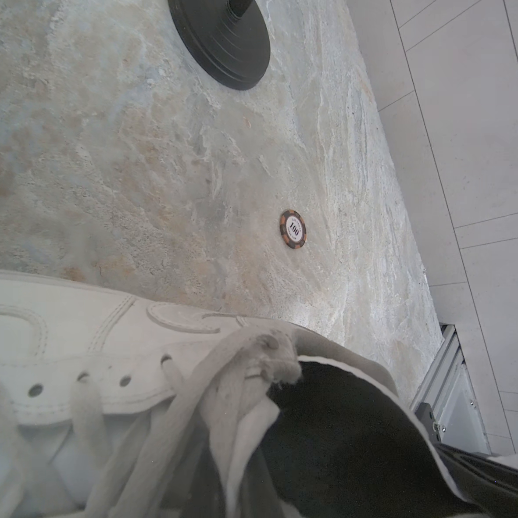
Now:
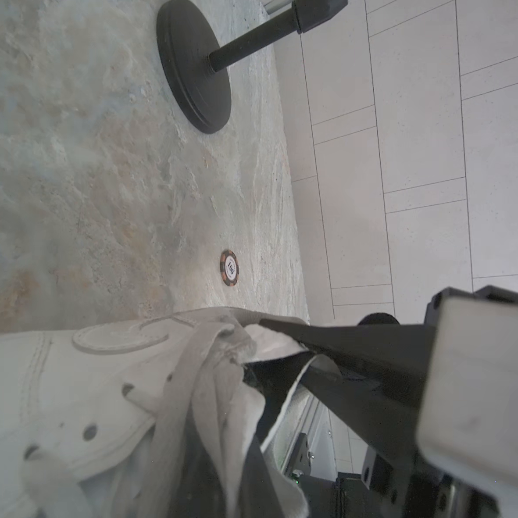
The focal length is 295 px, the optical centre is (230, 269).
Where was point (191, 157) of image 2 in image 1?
[227, 122]
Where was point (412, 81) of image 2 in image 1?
out of view
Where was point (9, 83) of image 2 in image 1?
[32, 111]
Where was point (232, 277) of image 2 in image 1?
[298, 239]
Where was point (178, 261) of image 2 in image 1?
[225, 232]
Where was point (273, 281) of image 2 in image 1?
[359, 233]
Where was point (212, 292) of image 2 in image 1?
[273, 258]
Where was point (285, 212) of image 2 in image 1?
[371, 149]
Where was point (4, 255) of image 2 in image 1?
[52, 257]
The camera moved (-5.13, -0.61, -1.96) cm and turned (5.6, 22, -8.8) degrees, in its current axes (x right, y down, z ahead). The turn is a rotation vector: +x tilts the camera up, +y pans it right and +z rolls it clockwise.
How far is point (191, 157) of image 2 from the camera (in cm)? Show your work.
Same point in image 1: (227, 122)
Lens distortion: small, but non-square pixels can throw off triangulation
Estimated depth ≈ 28.7 cm
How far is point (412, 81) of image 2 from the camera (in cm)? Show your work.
Same point in image 1: out of view, so can't triangulate
Estimated depth ≈ 53.0 cm
